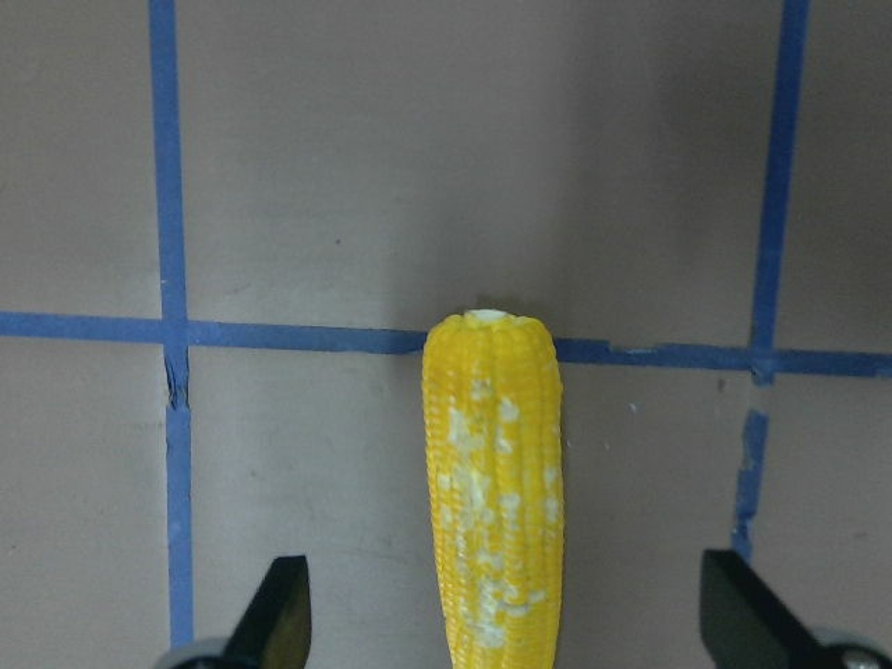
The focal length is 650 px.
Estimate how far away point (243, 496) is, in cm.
27.1
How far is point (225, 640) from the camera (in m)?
0.28
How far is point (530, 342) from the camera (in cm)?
22.1
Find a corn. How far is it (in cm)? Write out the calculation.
Location: (491, 379)
Endpoints: (429, 490), (562, 488)
Apparent span = √((562 - 429)² + (490 - 488)²) = 133 px
Physical span ≈ 4.8 cm
Depth = focal length × physical span / apparent span = 650 × 4.8 / 133 = 23.5 cm
